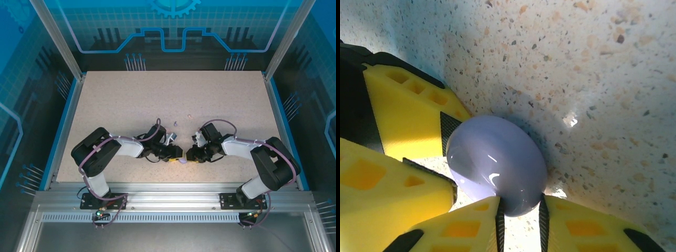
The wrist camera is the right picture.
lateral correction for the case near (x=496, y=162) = Left.
